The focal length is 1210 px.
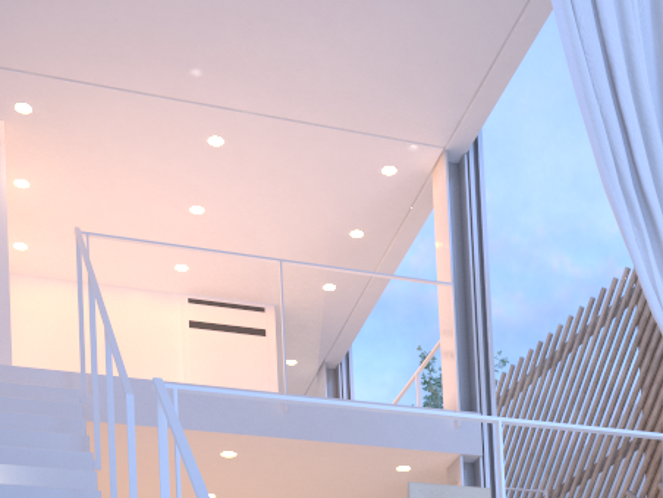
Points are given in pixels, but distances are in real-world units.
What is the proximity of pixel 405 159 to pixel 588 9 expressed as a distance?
204cm

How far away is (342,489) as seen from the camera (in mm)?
4987

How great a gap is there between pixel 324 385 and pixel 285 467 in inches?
78.3

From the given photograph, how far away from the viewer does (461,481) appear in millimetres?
4628

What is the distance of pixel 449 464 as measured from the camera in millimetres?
4768

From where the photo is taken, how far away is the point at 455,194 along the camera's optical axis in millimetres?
5260

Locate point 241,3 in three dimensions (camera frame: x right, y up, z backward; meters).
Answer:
(-0.27, 0.68, -4.60)

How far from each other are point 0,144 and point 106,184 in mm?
494

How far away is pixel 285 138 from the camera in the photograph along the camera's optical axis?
5.19m

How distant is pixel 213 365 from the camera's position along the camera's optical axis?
6045 millimetres

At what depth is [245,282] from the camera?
6.09 m

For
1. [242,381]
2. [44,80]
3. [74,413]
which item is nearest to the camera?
[74,413]

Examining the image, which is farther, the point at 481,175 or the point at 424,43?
the point at 481,175

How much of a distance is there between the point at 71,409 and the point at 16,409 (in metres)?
0.16

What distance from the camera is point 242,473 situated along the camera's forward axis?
481 cm

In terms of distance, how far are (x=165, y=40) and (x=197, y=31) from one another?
0.38 ft

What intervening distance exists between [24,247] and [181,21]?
1563 millimetres

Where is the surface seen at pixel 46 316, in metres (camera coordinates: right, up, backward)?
(-1.27, -0.30, -5.95)

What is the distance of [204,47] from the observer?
4.77 metres

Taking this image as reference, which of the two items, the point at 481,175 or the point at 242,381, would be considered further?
the point at 242,381

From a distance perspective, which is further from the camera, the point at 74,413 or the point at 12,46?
the point at 12,46

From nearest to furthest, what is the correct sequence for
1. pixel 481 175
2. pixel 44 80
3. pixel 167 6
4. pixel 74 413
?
pixel 74 413
pixel 167 6
pixel 44 80
pixel 481 175

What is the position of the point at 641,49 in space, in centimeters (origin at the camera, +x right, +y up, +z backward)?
(73, 43, -330)
